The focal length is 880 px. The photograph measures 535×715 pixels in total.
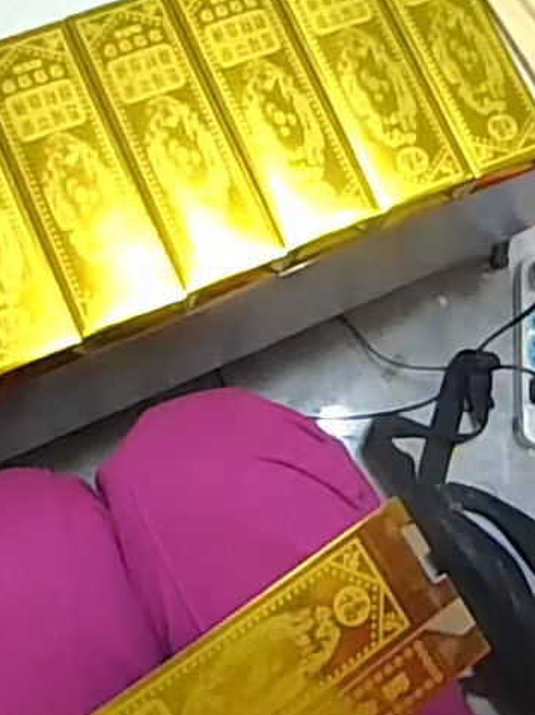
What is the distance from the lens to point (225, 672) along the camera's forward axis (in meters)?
0.435

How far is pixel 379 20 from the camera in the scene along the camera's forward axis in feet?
1.843

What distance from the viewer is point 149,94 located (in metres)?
0.545

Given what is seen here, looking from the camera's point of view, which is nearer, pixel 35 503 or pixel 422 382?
pixel 35 503

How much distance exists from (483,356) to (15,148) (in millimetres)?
563

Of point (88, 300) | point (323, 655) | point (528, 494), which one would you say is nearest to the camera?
point (323, 655)

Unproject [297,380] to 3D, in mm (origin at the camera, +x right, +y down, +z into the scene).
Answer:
(34, 25, 951)

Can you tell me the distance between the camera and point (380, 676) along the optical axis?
45.5 centimetres

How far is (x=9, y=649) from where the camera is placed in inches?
17.23

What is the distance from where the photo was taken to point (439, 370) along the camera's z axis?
93.4cm

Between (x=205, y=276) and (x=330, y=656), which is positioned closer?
(x=330, y=656)

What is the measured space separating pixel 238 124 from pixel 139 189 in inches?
2.92

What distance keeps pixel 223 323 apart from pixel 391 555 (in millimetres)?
518

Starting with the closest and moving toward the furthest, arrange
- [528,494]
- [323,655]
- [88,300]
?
[323,655] < [88,300] < [528,494]

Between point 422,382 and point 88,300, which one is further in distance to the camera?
point 422,382

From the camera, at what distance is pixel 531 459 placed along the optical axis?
0.927 m

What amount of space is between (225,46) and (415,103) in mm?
126

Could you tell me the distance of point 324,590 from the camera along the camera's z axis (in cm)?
44.6

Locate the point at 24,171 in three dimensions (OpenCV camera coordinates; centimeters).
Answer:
(-14.5, -11.2, 53.2)

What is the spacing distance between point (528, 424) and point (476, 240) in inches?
8.32

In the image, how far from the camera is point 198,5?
55.7 cm

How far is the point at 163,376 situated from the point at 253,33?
0.445m

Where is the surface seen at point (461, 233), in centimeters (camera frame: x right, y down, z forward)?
(21.9, -13.9, 96.5)
